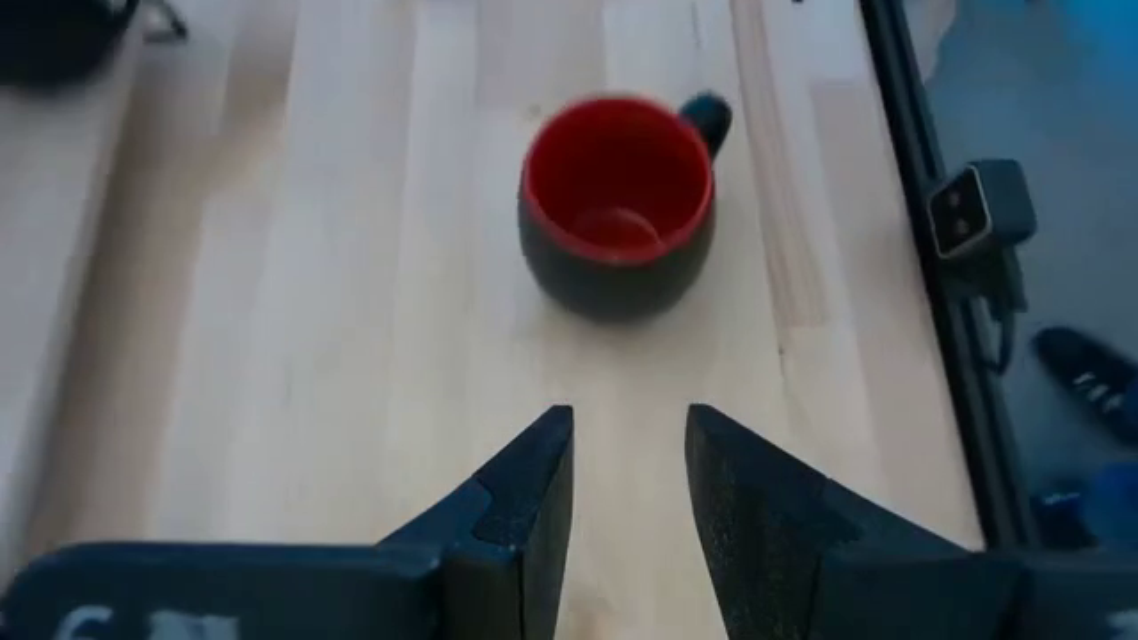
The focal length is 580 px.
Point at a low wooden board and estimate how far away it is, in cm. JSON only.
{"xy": [326, 347], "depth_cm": 36.3}
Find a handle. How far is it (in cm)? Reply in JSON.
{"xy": [705, 109], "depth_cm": 30.3}
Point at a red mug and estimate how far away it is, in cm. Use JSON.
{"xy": [617, 176], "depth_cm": 32.5}
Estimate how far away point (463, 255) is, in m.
0.379
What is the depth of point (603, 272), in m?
0.267
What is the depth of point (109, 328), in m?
0.374
